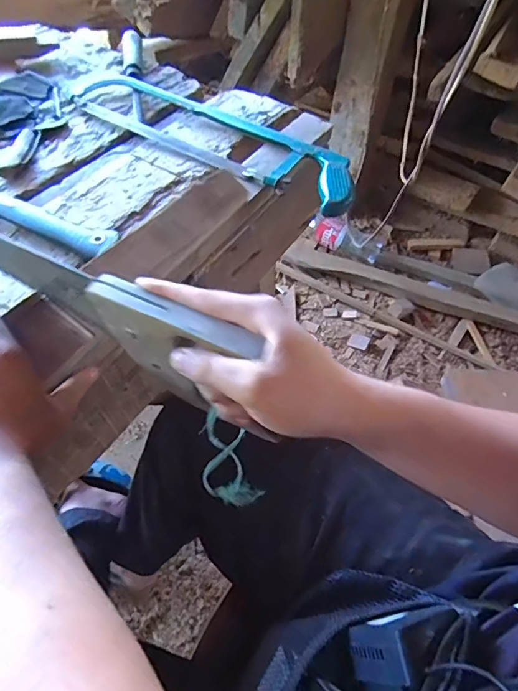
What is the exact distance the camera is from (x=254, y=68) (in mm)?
1242

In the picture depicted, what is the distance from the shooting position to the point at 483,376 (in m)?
1.149

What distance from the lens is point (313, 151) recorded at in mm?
571

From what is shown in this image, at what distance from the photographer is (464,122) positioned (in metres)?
1.441

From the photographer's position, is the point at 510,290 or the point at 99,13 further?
the point at 99,13

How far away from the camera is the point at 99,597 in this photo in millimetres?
230

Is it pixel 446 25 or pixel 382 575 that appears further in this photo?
pixel 446 25

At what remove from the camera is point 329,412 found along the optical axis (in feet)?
0.895

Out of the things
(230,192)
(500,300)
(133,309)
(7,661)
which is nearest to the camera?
(7,661)

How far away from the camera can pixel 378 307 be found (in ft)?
4.498

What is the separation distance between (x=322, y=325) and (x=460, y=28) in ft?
2.778

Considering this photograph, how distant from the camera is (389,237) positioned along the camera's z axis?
4.994ft

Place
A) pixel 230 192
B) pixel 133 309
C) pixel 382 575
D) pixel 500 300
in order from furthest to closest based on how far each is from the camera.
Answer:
pixel 500 300, pixel 230 192, pixel 382 575, pixel 133 309

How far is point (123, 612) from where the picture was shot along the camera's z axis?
2.885 feet

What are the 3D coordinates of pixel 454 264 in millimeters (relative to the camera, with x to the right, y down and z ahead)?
(642, -266, 1503)

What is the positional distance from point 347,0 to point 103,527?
1.307 m

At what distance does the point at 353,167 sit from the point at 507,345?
71.7 centimetres

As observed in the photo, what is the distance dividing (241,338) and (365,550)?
0.816ft

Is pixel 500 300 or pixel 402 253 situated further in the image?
pixel 402 253

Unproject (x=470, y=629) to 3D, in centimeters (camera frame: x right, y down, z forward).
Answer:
(14.7, 19.8, 31.9)

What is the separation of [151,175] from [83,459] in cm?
33.9

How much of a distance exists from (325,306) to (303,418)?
3.664ft

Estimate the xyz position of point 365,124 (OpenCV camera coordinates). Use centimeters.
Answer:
(30.6, -63.3, 131.4)
